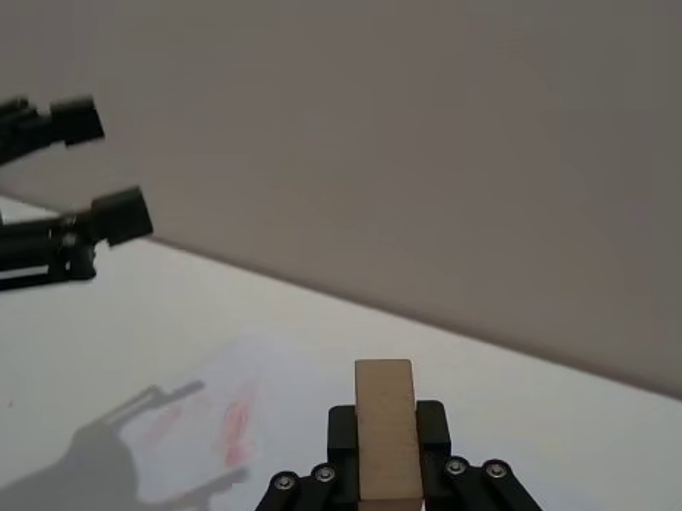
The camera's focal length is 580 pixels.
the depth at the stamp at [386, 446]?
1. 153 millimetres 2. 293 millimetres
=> 1. 153 millimetres
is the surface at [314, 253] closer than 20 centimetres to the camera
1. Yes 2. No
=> 2. No
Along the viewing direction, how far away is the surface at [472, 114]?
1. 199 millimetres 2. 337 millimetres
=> 2. 337 millimetres
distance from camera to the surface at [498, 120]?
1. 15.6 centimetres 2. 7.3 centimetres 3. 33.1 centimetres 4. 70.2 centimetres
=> 3. 33.1 centimetres
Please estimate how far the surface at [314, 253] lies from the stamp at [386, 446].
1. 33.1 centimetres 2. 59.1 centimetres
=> 1. 33.1 centimetres
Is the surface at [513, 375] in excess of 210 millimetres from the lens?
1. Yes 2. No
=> 1. Yes
